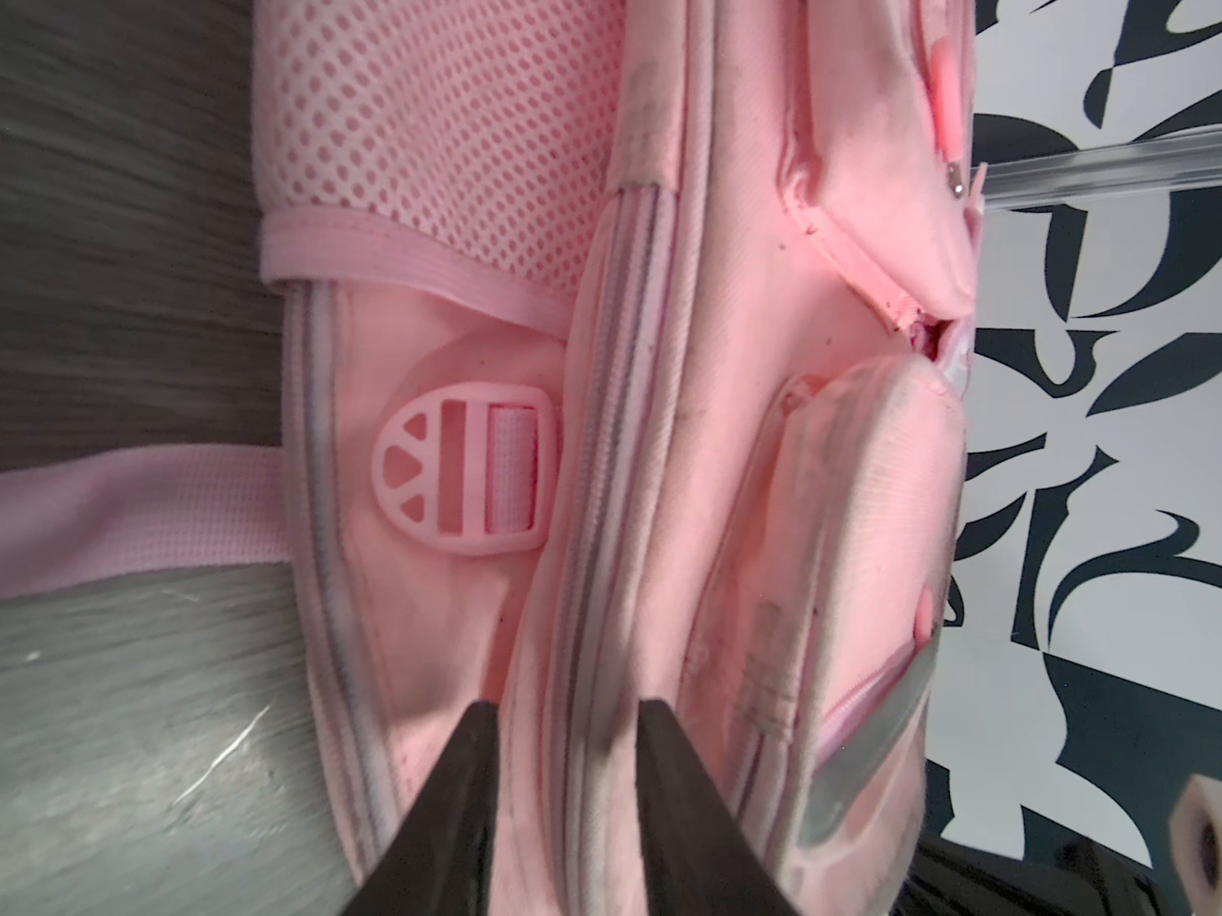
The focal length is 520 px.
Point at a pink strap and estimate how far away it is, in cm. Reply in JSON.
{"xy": [137, 510], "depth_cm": 9.9}
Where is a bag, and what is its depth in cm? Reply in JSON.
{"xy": [624, 225], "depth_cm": 8.1}
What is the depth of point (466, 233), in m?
0.09
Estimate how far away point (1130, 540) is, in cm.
51.8
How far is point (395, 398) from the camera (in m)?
0.09
